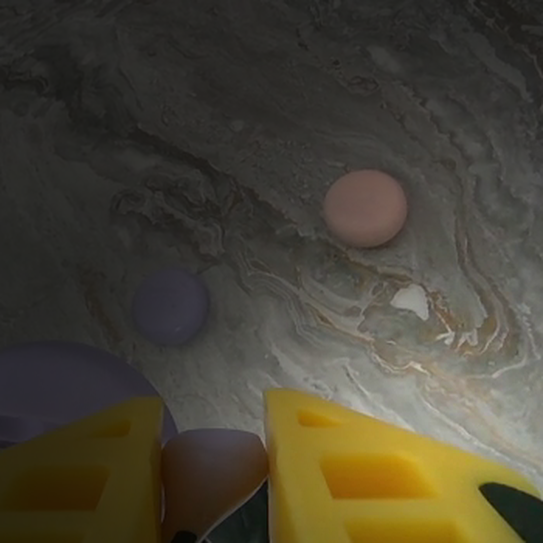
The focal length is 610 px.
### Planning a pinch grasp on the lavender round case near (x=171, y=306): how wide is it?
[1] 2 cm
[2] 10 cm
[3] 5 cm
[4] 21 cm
3

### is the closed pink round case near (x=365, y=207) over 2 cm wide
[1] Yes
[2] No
1

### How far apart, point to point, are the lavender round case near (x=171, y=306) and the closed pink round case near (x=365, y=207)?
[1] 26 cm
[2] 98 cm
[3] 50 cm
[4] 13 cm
4

